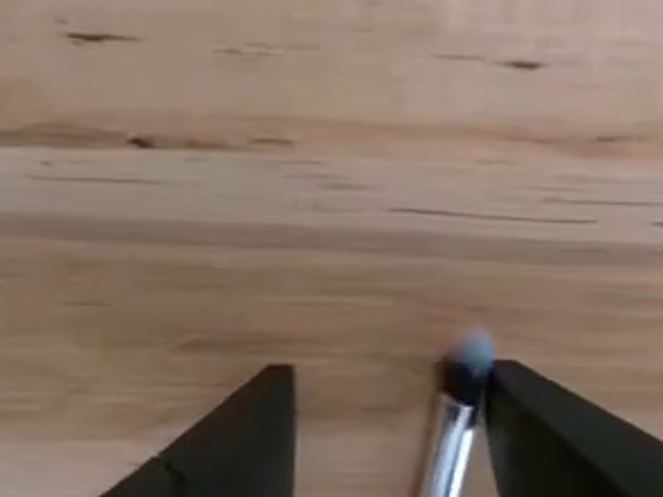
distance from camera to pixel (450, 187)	0.095 meters.
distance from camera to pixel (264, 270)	0.093 meters.
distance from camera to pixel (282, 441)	0.086 meters.
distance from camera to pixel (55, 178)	0.084 meters.
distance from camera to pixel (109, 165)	0.085 meters.
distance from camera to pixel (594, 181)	0.099 meters.
